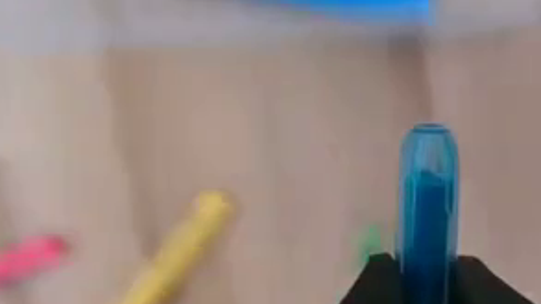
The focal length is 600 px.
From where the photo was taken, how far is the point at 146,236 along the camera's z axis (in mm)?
282

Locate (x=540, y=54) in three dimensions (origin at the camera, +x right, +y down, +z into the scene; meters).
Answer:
(0.101, -0.037, 0.214)

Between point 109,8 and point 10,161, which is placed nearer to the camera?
point 109,8

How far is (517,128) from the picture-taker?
21.8cm

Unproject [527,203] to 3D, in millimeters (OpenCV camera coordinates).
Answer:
(99, 20, 218)

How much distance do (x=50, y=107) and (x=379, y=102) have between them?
0.154 meters

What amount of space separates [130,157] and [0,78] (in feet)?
0.248

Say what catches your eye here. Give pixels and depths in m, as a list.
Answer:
- blue marker (427, 247): 0.095 m

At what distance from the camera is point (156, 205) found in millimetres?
279

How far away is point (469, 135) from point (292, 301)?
104 millimetres

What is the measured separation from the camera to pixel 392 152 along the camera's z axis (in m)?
0.237

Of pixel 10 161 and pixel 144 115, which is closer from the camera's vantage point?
pixel 144 115

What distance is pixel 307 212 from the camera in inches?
9.94

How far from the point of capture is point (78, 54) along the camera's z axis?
0.947 ft

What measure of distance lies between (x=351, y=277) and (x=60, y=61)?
0.539 feet

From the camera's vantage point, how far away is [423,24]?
22.9 centimetres

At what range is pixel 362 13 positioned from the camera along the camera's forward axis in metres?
0.223

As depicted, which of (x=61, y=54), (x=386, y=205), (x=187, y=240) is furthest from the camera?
(x=61, y=54)
